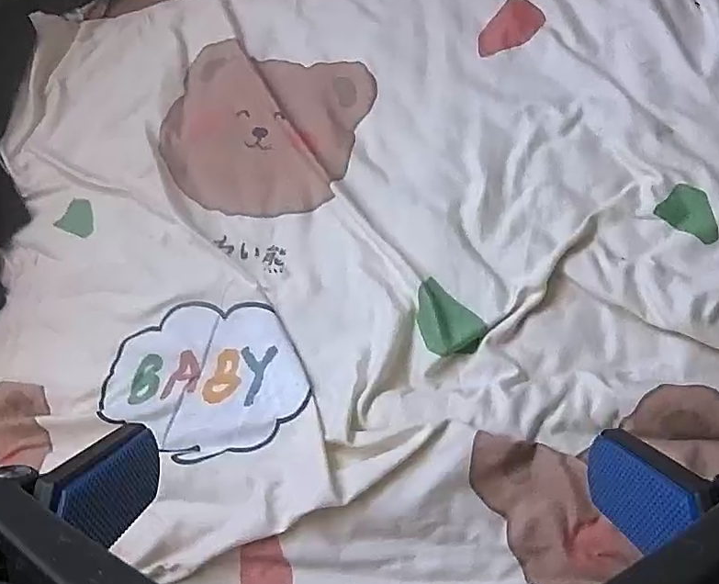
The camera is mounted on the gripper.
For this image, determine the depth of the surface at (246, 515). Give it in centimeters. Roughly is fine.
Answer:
~46 centimetres
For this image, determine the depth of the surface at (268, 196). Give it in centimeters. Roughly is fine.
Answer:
~58 centimetres
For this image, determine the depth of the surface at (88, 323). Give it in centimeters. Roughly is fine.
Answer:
~58 centimetres
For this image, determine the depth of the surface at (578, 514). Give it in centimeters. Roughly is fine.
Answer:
~41 centimetres
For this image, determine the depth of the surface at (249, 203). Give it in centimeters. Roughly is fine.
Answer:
~58 centimetres
